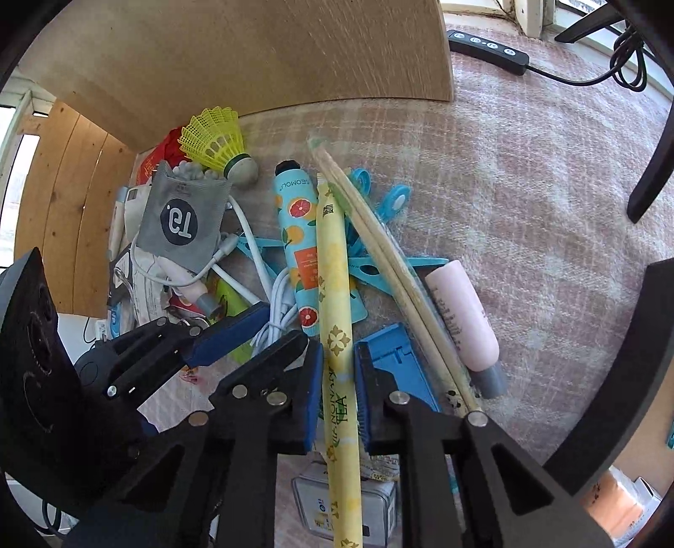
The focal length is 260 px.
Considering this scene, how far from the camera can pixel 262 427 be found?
0.210 ft

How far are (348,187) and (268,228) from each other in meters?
0.077

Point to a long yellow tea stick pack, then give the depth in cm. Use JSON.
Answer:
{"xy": [332, 261], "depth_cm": 13.1}

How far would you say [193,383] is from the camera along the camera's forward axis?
0.221 m

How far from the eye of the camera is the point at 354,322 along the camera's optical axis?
14.4 centimetres

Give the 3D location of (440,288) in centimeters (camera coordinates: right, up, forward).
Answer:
(4.8, -0.3, 11.4)

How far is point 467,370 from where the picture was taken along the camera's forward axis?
0.366 ft

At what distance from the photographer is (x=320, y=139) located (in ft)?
0.545

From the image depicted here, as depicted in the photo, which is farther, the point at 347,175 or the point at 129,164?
the point at 129,164

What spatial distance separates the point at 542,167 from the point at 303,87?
17.2 centimetres

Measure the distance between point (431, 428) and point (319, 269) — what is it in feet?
0.306

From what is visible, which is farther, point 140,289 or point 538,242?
point 140,289

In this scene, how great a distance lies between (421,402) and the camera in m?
0.076

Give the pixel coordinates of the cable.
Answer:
(278, 312)

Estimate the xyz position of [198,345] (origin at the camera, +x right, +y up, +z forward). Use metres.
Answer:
(-0.073, -0.033, 0.119)

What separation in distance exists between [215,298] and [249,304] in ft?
0.117

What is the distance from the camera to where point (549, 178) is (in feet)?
0.332

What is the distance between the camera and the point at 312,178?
16.7 cm

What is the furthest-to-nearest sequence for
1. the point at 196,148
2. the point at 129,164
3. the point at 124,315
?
the point at 129,164
the point at 124,315
the point at 196,148
